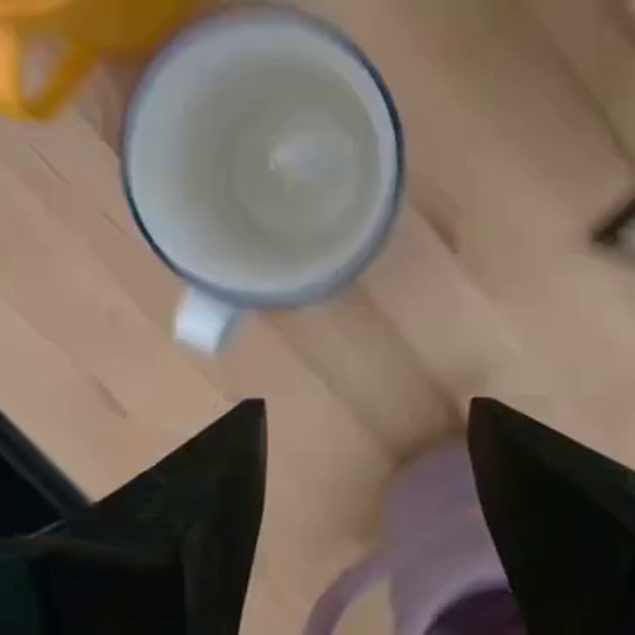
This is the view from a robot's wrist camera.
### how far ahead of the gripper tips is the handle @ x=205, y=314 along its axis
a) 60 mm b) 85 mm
b

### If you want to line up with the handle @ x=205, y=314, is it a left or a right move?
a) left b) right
a

